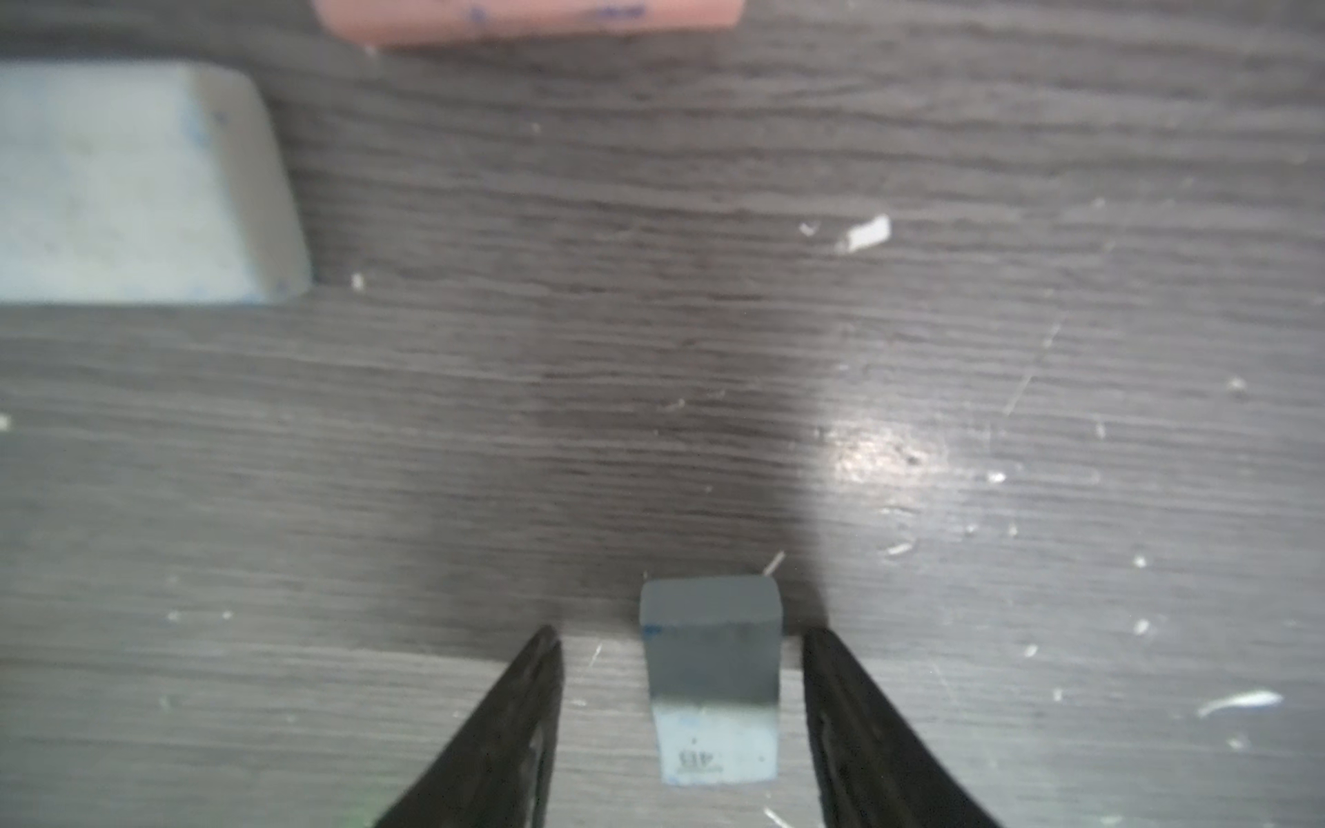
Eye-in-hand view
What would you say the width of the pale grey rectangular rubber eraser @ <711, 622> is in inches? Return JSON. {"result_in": 0.9}
